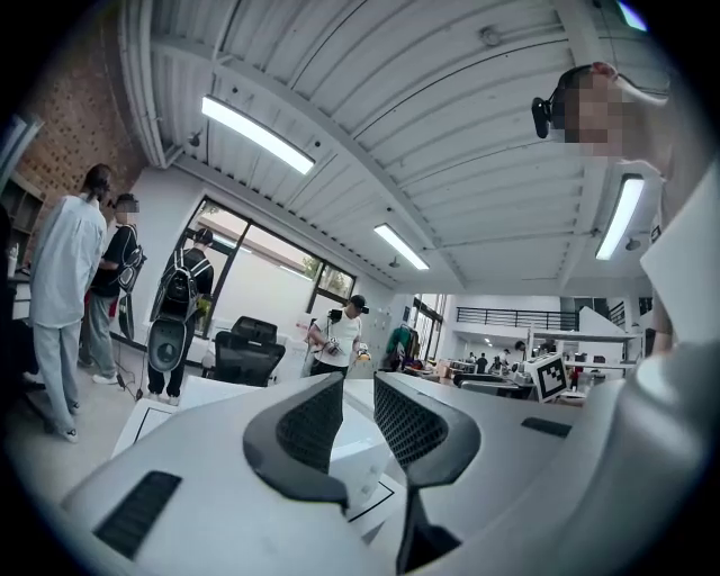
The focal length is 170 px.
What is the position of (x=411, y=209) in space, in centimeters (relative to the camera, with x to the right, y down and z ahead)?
(63.1, -99.9, 194.7)

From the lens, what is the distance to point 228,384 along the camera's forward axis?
35.3cm

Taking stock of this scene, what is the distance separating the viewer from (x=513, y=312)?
3.46 meters

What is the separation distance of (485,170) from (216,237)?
3.84 metres

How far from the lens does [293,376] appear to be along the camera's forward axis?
8.788 ft

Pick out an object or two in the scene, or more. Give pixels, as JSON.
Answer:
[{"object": "microwave", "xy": [363, 474]}]

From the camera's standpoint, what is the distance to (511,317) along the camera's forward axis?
3488mm

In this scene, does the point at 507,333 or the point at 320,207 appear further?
the point at 507,333

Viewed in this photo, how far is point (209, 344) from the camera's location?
202.2cm

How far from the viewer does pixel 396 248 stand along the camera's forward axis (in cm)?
238.6

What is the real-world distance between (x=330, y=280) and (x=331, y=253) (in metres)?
0.64

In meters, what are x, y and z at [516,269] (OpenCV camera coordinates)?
(2.860, -0.387, 2.460)

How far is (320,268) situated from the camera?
3.75 m

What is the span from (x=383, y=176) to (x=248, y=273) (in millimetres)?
2711

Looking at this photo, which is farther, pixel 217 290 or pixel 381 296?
pixel 381 296

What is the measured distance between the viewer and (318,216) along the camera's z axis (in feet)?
9.14

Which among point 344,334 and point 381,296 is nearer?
point 344,334

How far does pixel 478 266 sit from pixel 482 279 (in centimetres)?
64.0
